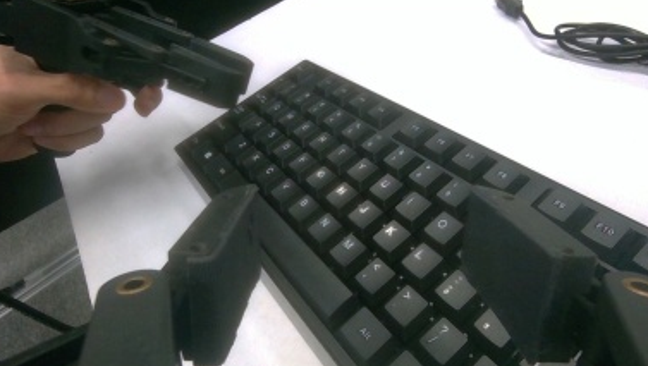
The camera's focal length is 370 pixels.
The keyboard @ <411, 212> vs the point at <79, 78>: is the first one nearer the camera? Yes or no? Yes.
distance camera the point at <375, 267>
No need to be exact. Its depth is about 17 centimetres.
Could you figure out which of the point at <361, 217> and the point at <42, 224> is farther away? The point at <42, 224> lies farther out.
